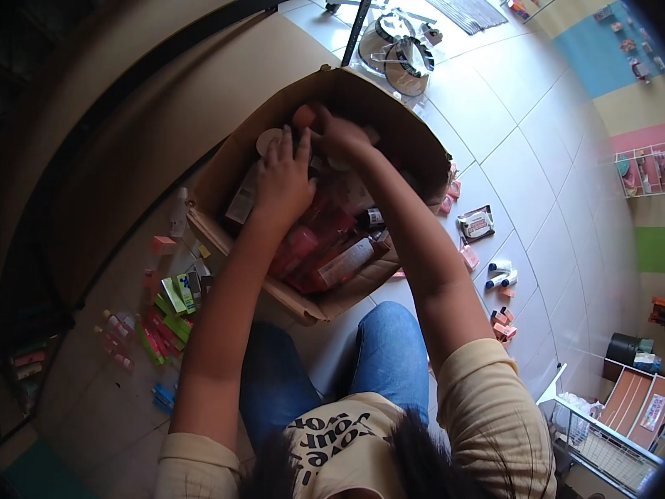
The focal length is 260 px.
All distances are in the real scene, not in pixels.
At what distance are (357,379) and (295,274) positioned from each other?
27.6cm

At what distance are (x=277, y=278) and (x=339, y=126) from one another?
28.6 centimetres

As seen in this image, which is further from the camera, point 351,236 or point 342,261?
point 351,236

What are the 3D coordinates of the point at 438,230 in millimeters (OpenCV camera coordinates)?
(133, -24, 303)

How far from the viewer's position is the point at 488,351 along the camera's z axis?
0.644 ft

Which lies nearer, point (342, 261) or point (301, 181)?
point (301, 181)

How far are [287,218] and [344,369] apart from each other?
21.42 inches

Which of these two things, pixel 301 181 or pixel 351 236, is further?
pixel 351 236

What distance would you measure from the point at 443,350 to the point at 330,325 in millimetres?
488

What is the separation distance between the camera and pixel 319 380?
2.249ft

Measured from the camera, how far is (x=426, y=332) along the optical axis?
28.0cm

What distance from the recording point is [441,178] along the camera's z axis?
0.399 m

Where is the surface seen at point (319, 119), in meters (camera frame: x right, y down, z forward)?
(-0.021, -0.226, 0.403)

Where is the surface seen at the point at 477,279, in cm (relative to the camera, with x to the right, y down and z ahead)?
(49.5, 9.8, 76.6)

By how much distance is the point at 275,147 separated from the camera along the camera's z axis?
37.2 centimetres

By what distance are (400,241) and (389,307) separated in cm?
33.5

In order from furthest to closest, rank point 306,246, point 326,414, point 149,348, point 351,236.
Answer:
point 149,348, point 351,236, point 306,246, point 326,414

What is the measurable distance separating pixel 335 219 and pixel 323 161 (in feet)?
0.368

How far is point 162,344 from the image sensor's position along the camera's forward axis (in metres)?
0.593

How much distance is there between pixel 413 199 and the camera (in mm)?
324

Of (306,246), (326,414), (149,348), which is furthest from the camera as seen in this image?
(149,348)

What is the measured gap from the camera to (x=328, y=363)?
69.3 centimetres

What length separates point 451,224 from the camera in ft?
2.422
